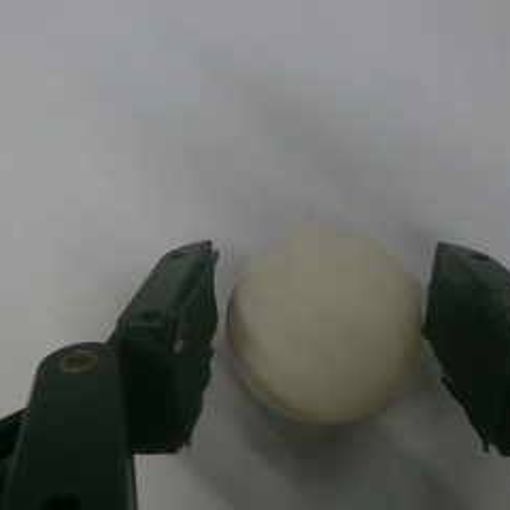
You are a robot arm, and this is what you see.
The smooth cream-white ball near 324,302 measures 0.033 meters across.
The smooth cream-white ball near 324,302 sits 0.077 meters from the camera.
